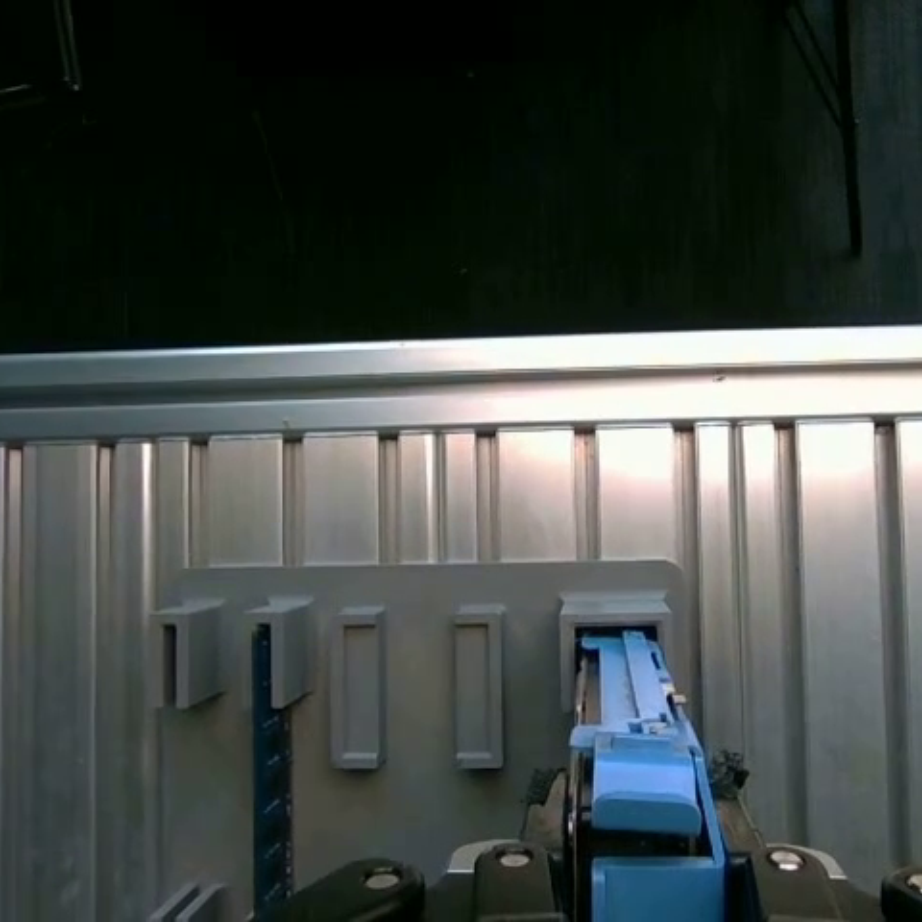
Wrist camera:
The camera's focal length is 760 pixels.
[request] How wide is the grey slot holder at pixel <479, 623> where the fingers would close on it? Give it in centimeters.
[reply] approx. 2 centimeters
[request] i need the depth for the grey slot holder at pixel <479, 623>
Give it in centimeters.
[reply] approx. 29 centimeters
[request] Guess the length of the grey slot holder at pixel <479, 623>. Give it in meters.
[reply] approx. 0.06 meters
